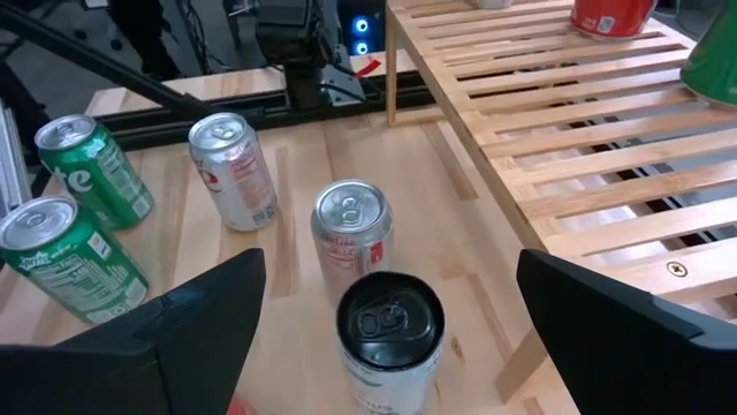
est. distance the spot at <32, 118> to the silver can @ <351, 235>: 19.0 in
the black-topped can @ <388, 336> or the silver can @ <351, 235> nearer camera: the black-topped can
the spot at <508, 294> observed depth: 14.3 in
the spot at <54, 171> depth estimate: 14.1 in
